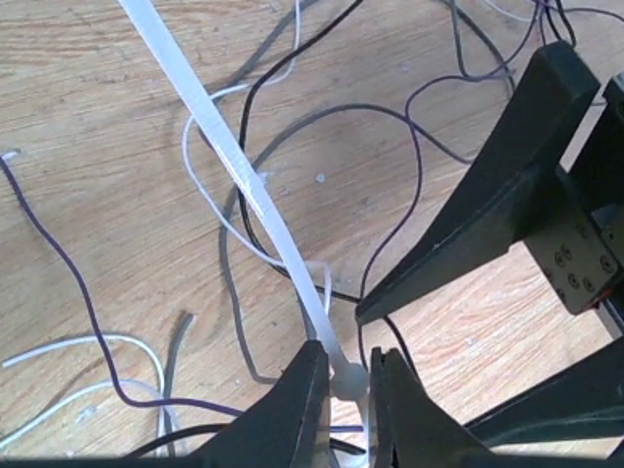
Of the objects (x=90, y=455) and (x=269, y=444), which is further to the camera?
(x=90, y=455)

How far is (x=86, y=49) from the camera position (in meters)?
0.286

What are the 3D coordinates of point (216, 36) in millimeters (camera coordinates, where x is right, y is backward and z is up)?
(-46, -318, 95)

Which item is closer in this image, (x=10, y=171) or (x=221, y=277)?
(x=10, y=171)

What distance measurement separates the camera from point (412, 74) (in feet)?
1.218

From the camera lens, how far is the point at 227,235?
29.6 cm

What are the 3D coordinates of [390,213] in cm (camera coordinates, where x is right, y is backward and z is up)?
(4.3, -34.1, 1.1)

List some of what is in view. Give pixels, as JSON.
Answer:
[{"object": "white zip tie", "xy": [349, 380]}, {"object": "wires", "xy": [343, 108]}]

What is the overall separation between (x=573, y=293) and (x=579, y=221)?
36 millimetres

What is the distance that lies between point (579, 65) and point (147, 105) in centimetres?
18.7

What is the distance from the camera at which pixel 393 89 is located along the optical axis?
362 millimetres

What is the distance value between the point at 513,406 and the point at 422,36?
25.2cm

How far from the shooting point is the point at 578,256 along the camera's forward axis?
0.230m

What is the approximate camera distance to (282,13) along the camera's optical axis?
0.339 metres

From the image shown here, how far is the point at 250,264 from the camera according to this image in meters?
0.297

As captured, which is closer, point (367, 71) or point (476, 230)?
point (476, 230)

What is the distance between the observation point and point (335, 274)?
1.040 ft

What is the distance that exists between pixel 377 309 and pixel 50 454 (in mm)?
139
